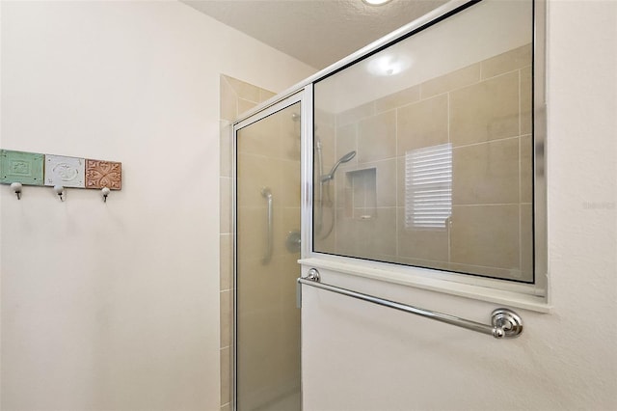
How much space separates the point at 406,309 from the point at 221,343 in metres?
1.20

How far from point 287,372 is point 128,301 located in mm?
796

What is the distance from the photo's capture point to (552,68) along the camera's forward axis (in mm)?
546

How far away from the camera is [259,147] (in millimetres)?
1472

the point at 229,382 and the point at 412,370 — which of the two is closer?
the point at 412,370

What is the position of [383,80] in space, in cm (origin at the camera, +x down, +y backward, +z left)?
(-45, -100, -27)

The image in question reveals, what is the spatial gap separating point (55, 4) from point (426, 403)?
74.3 inches

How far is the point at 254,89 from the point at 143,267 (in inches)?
45.8

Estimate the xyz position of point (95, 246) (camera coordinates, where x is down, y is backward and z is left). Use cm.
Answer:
(17, -116, 89)

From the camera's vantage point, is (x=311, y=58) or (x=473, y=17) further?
(x=311, y=58)

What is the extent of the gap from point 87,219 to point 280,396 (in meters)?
1.18

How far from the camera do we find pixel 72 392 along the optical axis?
110 centimetres

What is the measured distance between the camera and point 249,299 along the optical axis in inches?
60.0

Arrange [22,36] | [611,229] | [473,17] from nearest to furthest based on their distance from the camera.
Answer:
[611,229], [473,17], [22,36]

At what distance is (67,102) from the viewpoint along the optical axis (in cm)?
110

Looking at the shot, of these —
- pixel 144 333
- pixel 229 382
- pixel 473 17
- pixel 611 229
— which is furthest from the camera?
pixel 229 382

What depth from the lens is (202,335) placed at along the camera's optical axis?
1.47 m

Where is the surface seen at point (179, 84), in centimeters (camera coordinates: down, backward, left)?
(-61, -139, 65)

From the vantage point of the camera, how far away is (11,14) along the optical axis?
3.27 feet

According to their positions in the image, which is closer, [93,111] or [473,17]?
[473,17]

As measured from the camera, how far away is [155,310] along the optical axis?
1.32 metres

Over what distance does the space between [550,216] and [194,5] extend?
1719mm

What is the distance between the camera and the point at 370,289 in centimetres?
88
